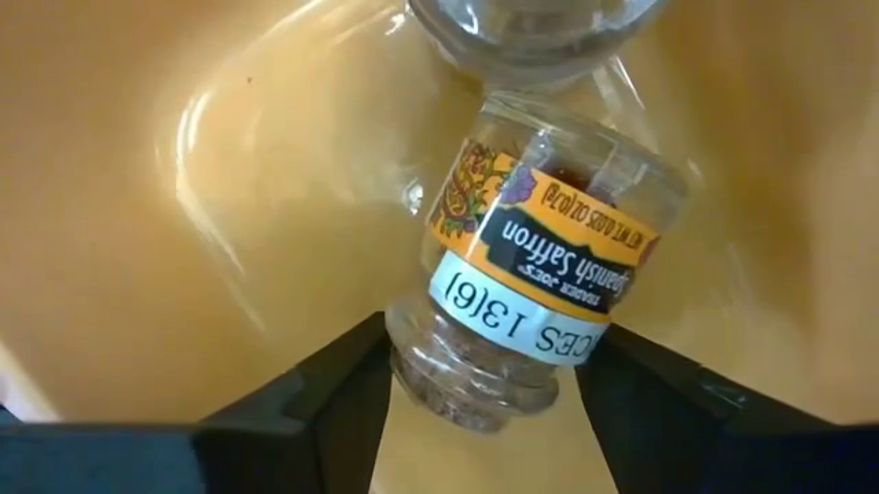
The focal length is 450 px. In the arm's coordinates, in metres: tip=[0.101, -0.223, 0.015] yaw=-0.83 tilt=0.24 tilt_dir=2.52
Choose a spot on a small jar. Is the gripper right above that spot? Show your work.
Small jar: at (559, 199)
Spot straight below the gripper: (484, 328)
Gap right in the image ~ 0.014 m
Gap up in the image ~ 0.039 m
Image right, in the arm's axes = (cos(yaw), sin(yaw)) = (cos(-0.83), sin(-0.83)) = (0.675, -0.738)
Image up, in the arm's axes = (-sin(yaw), cos(yaw)) = (0.738, 0.675)
Move = gap right * image right + gap up * image up = 0.014 * (0.675, -0.738) + 0.039 * (0.738, 0.675) = (0.038, 0.016) m
Goal = tip + move = (0.101, -0.223) + (0.038, 0.016) = (0.139, -0.207) m
Distance to move = sqrt(0.038**2 + 0.016**2) = 0.041 m
Lined up (within 0.02 m)? 0.041 >= 0.02, so no
